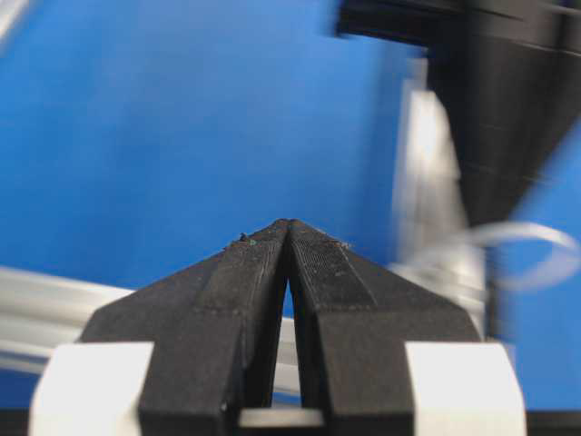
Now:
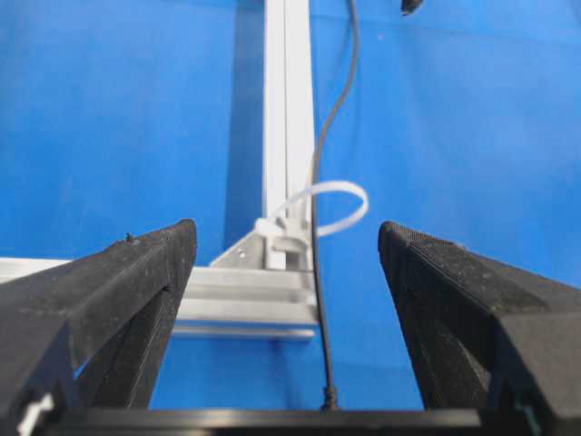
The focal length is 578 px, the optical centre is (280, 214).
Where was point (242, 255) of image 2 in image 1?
hidden
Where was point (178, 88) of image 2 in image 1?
[287, 92]
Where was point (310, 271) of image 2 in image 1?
hidden
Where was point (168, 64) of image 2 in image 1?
[277, 65]
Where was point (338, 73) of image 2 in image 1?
hidden
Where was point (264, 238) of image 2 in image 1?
hidden
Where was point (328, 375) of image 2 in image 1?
out of view
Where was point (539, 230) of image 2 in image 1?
out of view
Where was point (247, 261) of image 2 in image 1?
hidden
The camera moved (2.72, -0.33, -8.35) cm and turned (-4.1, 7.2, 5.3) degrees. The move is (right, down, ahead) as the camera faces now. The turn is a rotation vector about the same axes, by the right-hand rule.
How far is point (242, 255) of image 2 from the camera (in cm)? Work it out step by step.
Same point in image 1: hidden, so can't triangulate
Depth ≈ 31.0 cm
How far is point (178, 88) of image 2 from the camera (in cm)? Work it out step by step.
Same point in image 1: (287, 92)
Lens distortion: small
With the camera's turn undone = (287, 92) rotated by (4.1, -7.2, -5.3) degrees = (200, 50)
Parallax in y = 50 − 88 = -38 px
Pixels from centre = 50 − 214 = -164 px
Depth = (focal length × move down − pixels from centre × move ahead) / parallax = (578 × (-0.33) − (-164) × (-8.35)) / (-38) = (-190.74 − 1369.4) / (-38) = -1560.14 / (-38) = 41.1 cm
